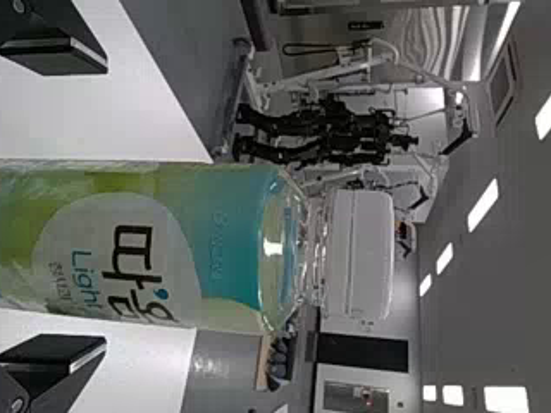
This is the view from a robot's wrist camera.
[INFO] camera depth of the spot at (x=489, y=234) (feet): 16.7
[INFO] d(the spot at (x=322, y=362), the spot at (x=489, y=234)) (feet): 20.5
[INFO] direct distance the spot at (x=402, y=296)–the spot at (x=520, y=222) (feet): 20.2
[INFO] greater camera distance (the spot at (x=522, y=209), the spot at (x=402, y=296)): spot at (x=402, y=296)
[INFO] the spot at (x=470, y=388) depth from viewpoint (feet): 18.0
